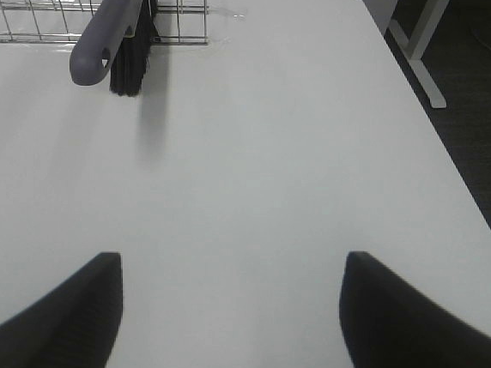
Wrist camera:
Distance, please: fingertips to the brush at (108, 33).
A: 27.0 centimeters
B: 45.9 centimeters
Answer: A
